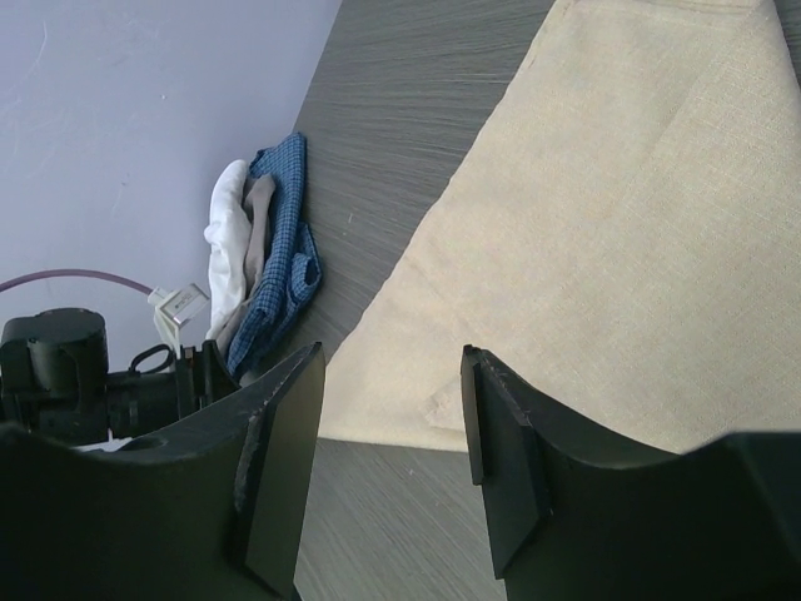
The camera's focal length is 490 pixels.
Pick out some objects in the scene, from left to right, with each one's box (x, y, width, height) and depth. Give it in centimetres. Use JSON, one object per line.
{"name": "white cloth", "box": [204, 160, 48, 179], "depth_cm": 57.3}
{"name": "gray cloth", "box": [217, 175, 58, 182], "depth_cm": 60.4}
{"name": "blue cloth", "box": [228, 133, 94, 246], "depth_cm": 54.2}
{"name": "beige cloth", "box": [320, 0, 481, 451], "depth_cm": 28.8}

